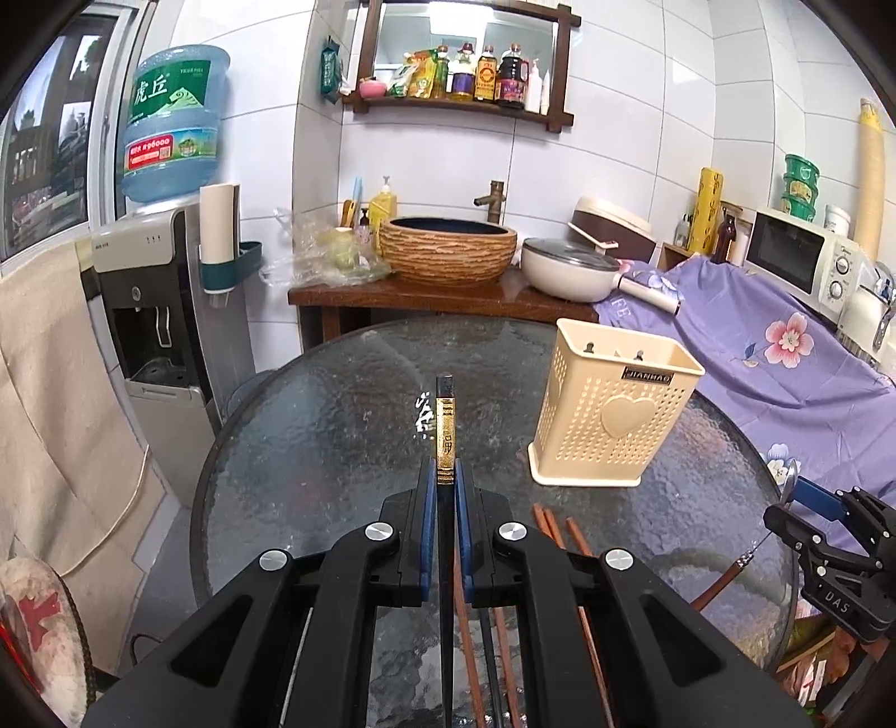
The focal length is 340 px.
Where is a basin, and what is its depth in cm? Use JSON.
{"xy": [448, 252], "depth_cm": 77.0}
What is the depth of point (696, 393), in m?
0.528
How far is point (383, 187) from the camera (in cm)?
100.9
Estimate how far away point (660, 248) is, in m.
1.160
